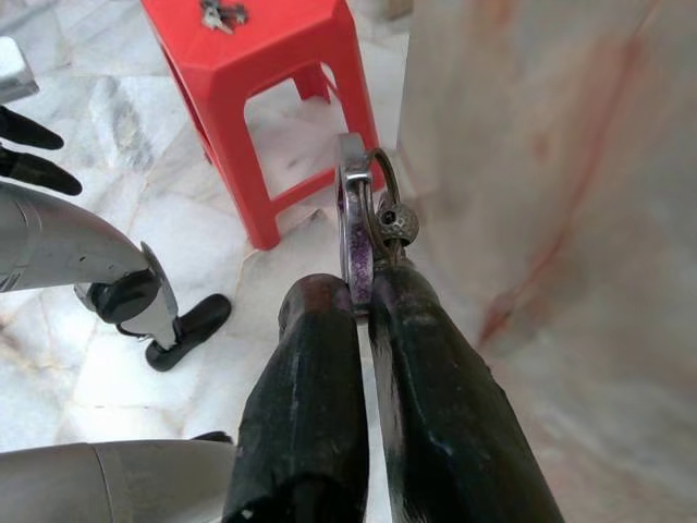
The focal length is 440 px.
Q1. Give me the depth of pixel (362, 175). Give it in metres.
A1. Roughly 0.098 m

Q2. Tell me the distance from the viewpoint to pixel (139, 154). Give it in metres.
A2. Roughly 1.085 m

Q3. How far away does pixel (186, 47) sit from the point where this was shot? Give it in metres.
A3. Roughly 0.624 m

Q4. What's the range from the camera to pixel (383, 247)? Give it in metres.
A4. Roughly 0.100 m

